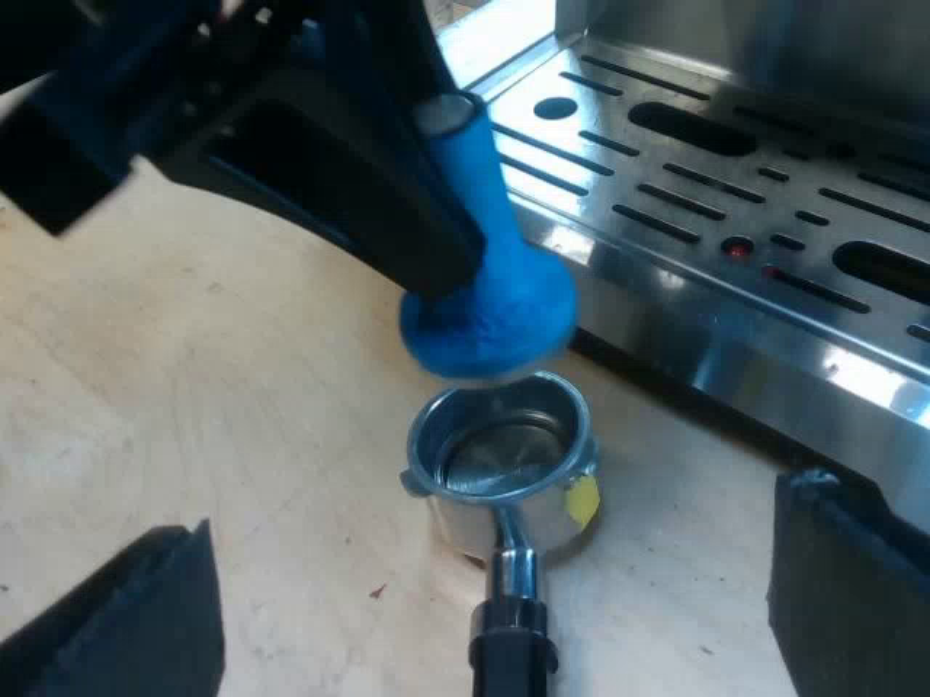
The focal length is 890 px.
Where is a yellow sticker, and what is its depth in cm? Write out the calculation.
Location: (583, 497)
Edge pixels: (571, 515), (596, 482)
Span in the image = √((596 - 571)² + (515 - 482)²) = 41 px
Real span ≈ 1.3 cm
Depth = focal length · real span / span in the image = 890 · 1.3 / 41 = 28.2 cm
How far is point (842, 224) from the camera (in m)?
0.30
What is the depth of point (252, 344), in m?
0.39
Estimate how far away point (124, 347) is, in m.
0.40
